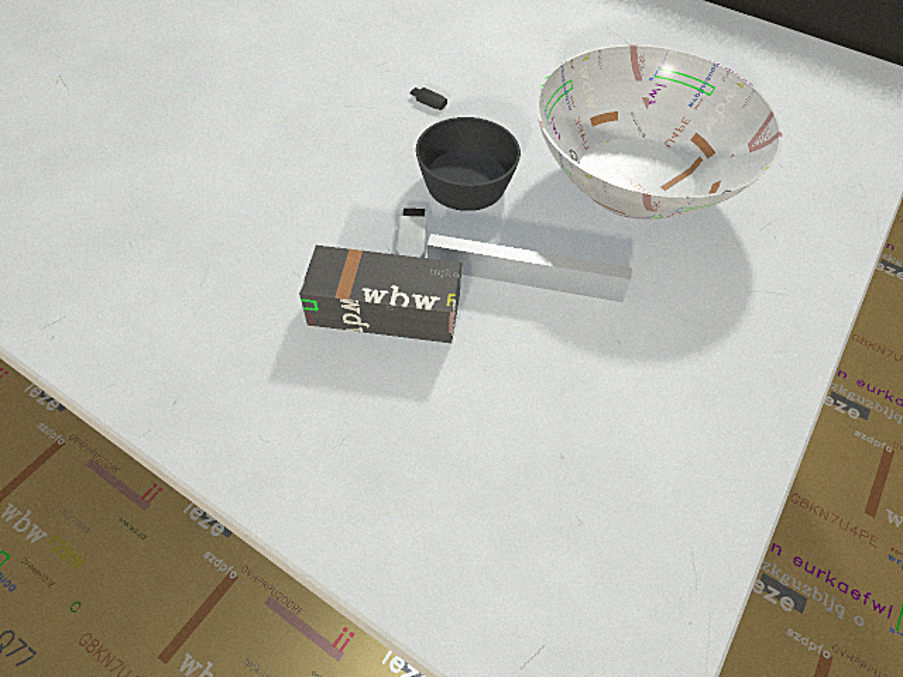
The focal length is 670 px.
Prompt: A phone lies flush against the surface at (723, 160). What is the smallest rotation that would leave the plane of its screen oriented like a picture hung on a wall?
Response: 39 degrees

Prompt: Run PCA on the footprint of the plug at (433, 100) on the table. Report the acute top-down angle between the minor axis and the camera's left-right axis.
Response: 58 degrees

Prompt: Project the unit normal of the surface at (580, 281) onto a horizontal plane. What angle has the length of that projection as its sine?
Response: 90 degrees

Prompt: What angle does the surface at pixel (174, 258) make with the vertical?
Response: 90 degrees

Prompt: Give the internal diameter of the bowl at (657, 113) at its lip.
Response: 0.15m

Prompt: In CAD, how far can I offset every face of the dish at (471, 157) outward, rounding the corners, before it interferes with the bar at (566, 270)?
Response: 0.04m

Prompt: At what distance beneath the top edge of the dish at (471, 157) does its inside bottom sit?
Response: 0.02m

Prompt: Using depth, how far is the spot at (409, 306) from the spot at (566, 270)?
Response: 0.10m

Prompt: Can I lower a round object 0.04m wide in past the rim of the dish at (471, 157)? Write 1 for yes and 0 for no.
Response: 1

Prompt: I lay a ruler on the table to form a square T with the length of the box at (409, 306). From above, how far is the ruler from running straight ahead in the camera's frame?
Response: 8 degrees

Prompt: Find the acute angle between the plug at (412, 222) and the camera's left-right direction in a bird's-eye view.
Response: 88 degrees

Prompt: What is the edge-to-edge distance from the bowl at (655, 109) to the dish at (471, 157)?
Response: 0.02m

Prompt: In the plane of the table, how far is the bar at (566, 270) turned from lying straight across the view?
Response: 12 degrees

